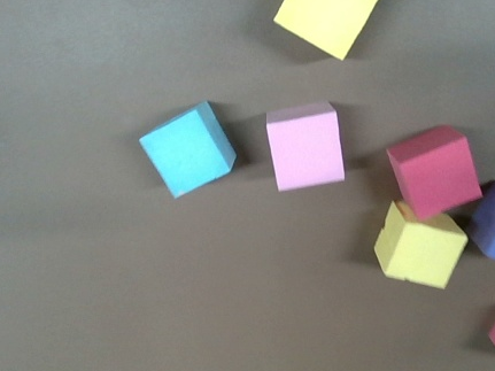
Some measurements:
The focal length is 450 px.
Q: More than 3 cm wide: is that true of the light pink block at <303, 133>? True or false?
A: True
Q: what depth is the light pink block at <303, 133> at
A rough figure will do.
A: Close to 38 cm.
